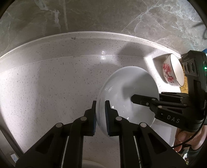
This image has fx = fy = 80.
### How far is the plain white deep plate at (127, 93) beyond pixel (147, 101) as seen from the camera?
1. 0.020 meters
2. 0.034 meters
2.

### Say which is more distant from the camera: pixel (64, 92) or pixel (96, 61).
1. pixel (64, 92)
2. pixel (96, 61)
2.

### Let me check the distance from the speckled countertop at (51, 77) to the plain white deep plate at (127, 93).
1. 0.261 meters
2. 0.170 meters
2.

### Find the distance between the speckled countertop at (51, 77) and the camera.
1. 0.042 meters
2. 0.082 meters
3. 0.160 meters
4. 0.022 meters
3.

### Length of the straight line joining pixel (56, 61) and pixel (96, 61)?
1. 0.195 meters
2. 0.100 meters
2.

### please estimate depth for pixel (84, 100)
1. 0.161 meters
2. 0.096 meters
1.

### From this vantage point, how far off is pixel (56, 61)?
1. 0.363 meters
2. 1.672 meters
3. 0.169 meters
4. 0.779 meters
3.

